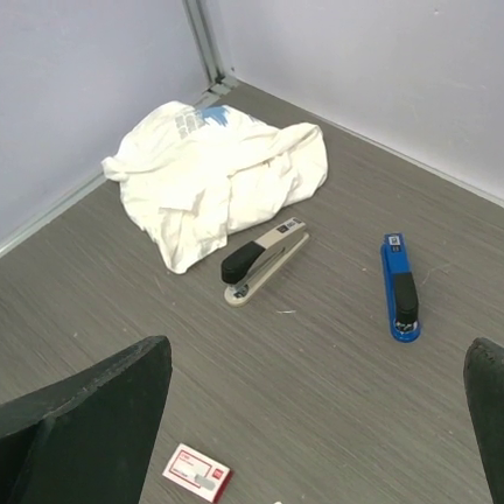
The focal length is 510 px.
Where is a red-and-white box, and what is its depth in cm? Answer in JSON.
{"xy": [194, 471], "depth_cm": 55.5}
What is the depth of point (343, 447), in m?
0.567
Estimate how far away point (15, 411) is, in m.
0.090
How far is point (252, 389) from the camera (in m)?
0.618
